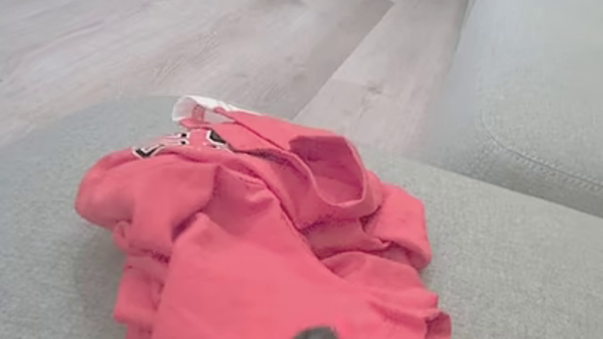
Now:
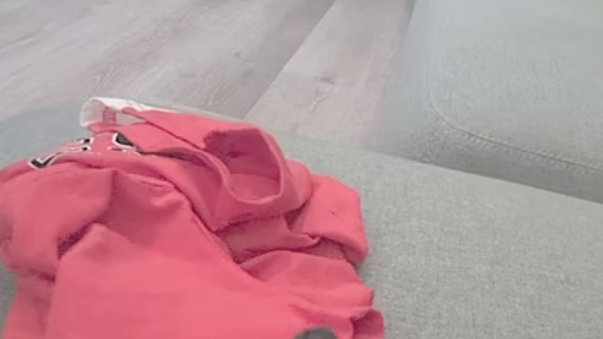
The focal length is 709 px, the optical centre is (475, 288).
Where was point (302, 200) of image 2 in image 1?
[376, 206]
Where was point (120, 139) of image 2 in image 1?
[214, 136]
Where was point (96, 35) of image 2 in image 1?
[155, 30]
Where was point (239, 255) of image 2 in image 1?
[320, 252]
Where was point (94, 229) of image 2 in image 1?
[200, 218]
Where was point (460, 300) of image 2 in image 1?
[514, 312]
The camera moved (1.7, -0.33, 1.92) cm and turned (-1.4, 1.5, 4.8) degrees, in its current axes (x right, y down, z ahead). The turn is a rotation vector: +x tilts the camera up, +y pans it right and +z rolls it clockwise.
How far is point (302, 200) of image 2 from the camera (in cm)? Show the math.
Same point in image 1: (376, 206)
Lens distortion: small
With the camera's turn undone = (376, 206) rotated by (1.4, -1.5, -4.8) degrees = (349, 197)
Shift in x = 349 - 302 = 47 px
Pixels from centre = 349 - 475 = -126 px
Depth = (focal length × move right - pixels from centre × move ahead) / shift = (709 × 1.7 - (-126) × 1.92) / 47 = (1205.3 - (-241.92)) / 47 = 1447.22 / 47 = 30.8 cm
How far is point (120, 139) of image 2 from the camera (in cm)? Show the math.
Same point in image 1: (214, 136)
Lens distortion: small
With the camera's turn undone = (214, 136) rotated by (1.4, -1.5, -4.8) degrees = (179, 140)
Shift in x = 179 - 120 = 59 px
Pixels from centre = 179 - 475 = -296 px
Depth = (focal length × move right - pixels from centre × move ahead) / shift = (709 × 1.7 - (-296) × 1.92) / 59 = (1205.3 - (-568.32)) / 59 = 1773.62 / 59 = 30.1 cm
